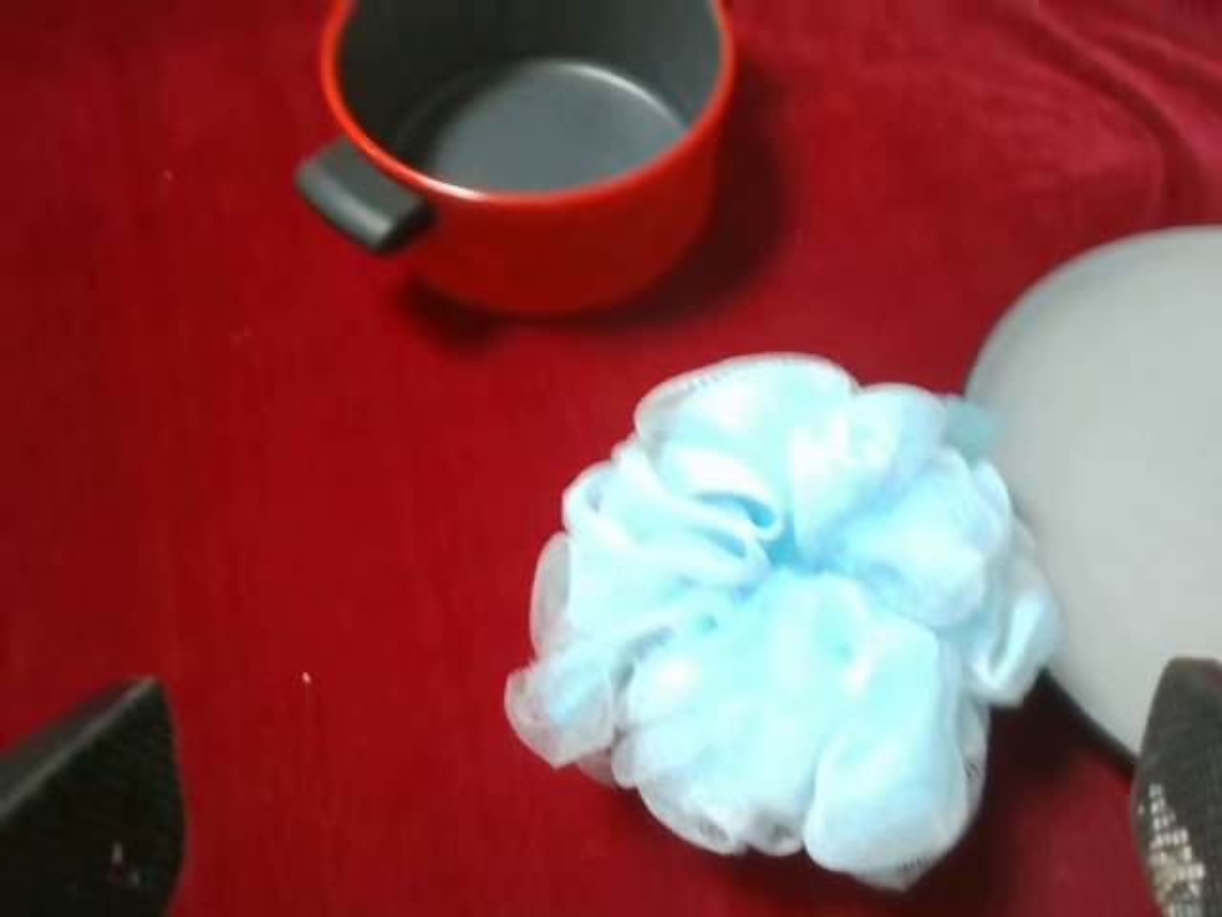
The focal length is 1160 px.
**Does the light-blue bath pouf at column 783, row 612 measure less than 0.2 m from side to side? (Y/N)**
Y

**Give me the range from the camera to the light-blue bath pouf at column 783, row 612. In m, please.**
~0.288 m

